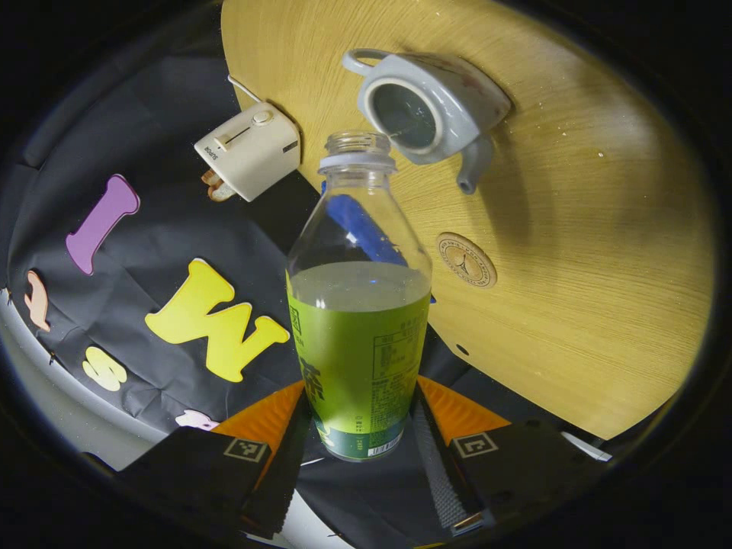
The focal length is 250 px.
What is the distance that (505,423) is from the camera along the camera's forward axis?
7.2cm

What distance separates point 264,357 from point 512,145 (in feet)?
2.31

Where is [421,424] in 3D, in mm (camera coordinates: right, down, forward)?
(27, 79, 92)

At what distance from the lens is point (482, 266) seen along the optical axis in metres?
0.29

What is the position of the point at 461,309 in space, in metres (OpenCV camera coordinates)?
(0.198, 0.082, 0.470)

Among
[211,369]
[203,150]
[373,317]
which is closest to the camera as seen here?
[373,317]

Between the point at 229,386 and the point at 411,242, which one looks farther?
the point at 229,386

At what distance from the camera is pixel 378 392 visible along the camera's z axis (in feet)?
0.30

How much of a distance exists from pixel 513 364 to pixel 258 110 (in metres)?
0.72

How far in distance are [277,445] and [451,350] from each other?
0.85m

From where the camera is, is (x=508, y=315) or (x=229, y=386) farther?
(x=229, y=386)

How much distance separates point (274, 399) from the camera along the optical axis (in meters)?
0.10

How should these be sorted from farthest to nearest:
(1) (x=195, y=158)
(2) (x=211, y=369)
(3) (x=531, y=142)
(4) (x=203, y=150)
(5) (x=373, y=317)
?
(2) (x=211, y=369), (1) (x=195, y=158), (4) (x=203, y=150), (3) (x=531, y=142), (5) (x=373, y=317)

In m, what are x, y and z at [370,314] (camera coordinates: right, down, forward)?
(0.002, 0.015, 0.079)

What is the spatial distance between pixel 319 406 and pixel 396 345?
54mm

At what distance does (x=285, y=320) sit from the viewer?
588mm

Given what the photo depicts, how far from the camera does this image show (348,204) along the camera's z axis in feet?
0.28

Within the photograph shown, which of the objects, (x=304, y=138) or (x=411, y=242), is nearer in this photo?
(x=411, y=242)

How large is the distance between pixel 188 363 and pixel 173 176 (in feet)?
1.91

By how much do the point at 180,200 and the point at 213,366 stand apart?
516 millimetres

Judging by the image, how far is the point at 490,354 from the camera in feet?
1.67

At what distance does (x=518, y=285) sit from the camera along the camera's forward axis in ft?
0.83

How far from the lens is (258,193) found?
44.3cm
